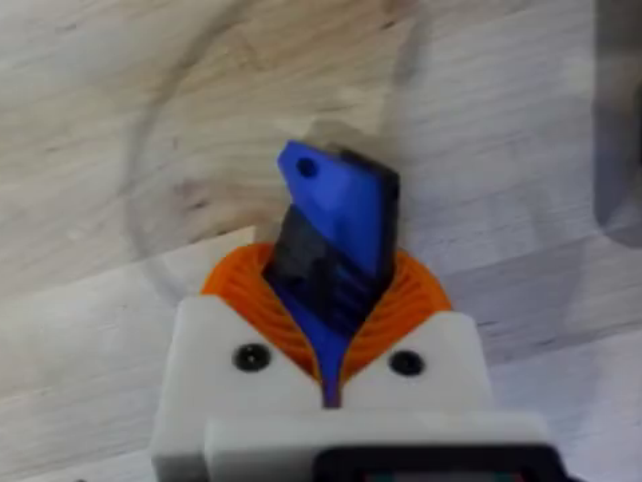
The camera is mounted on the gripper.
the point at x=511, y=46 depth from viewpoint: 18.4 cm
closer one (the point at x=531, y=42, the point at x=217, y=247): the point at x=531, y=42
farther one between the point at x=479, y=78 and the point at x=617, y=414: the point at x=617, y=414
distance from camera to the point at x=186, y=75: 19.5 cm
the point at x=186, y=75 → the point at x=479, y=78 length: 11.5 cm
